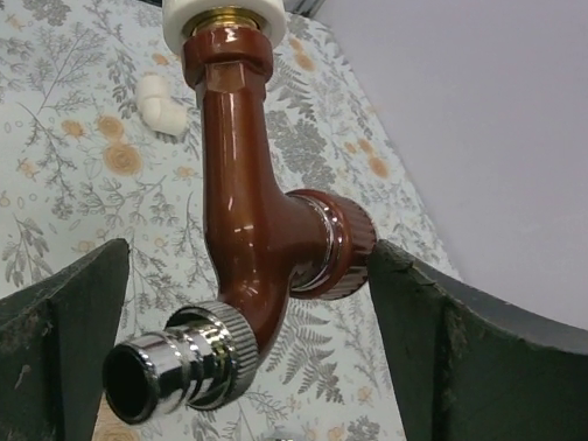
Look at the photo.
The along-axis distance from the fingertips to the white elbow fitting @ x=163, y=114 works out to 29.2 cm.
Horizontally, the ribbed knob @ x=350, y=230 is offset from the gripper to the right.
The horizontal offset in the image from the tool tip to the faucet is 0.9 cm to the right.
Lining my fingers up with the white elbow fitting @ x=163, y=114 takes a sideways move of 8.8 cm to the left.
